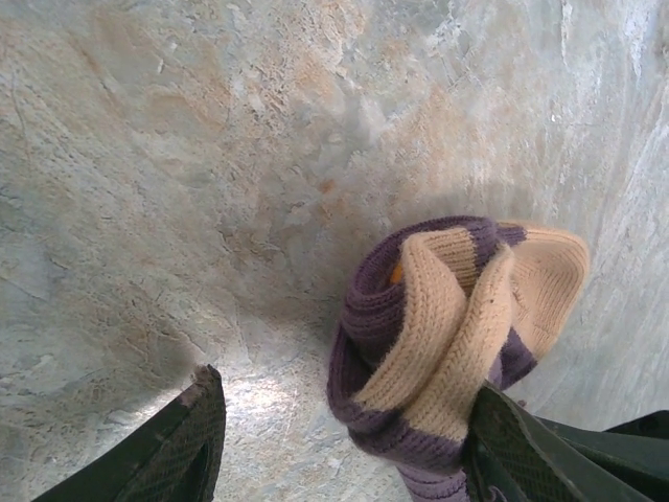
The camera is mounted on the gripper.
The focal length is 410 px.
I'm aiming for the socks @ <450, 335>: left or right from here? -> Right, judging by the image.
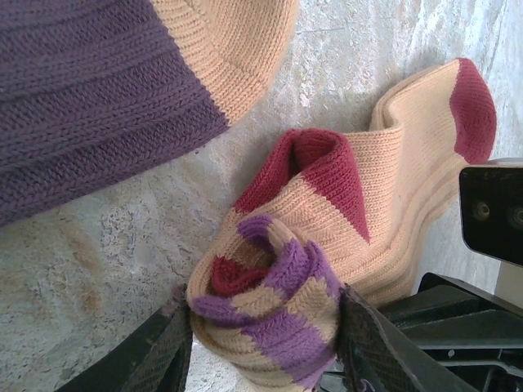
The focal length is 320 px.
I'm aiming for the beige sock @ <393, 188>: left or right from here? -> Right, judging by the image.
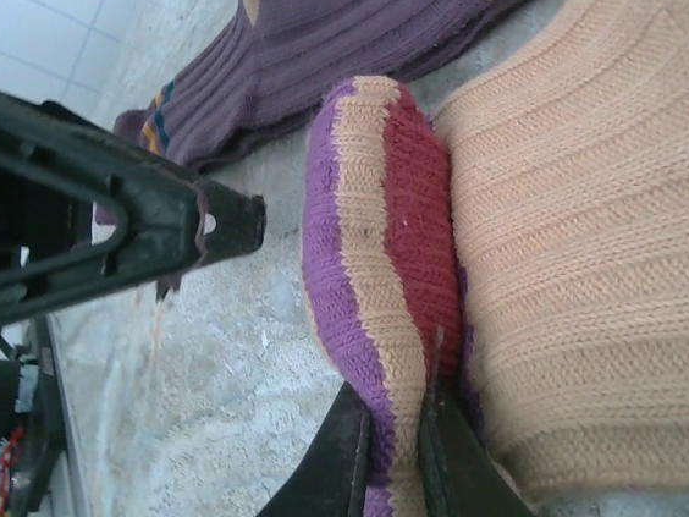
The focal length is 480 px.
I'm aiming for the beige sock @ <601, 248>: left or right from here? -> Right, judging by the image.
